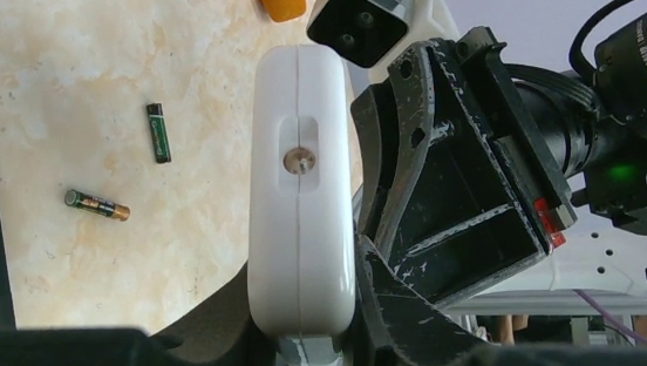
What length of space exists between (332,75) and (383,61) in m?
0.180

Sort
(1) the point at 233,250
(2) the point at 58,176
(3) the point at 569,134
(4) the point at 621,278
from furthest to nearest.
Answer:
(4) the point at 621,278
(1) the point at 233,250
(2) the point at 58,176
(3) the point at 569,134

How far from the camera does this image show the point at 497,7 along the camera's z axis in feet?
2.398

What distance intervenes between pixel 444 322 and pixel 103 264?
0.271 m

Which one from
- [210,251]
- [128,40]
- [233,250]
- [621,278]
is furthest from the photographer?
[621,278]

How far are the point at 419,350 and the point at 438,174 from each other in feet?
0.439

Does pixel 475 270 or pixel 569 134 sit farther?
pixel 569 134

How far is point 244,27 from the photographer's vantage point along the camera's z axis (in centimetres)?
49.8

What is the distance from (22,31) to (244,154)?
0.229 m

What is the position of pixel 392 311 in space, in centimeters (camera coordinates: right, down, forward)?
(1.3, 2.4, 9.7)

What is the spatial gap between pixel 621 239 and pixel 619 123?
11.17 inches

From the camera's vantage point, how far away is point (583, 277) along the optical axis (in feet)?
1.613

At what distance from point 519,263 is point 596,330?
1.011m

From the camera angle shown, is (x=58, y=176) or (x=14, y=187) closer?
(x=14, y=187)

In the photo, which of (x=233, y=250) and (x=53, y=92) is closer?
(x=53, y=92)

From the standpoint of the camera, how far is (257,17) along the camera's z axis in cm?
52.5

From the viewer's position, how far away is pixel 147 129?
35.8 cm

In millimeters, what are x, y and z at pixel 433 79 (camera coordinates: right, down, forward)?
(45, -43, 209)

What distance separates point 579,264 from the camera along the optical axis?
49.6 centimetres

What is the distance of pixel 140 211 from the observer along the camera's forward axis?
13.53 inches

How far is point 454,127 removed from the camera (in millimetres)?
206

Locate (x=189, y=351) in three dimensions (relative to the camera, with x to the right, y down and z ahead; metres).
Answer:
(-0.019, 0.024, 0.072)

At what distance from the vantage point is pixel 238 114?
474 millimetres
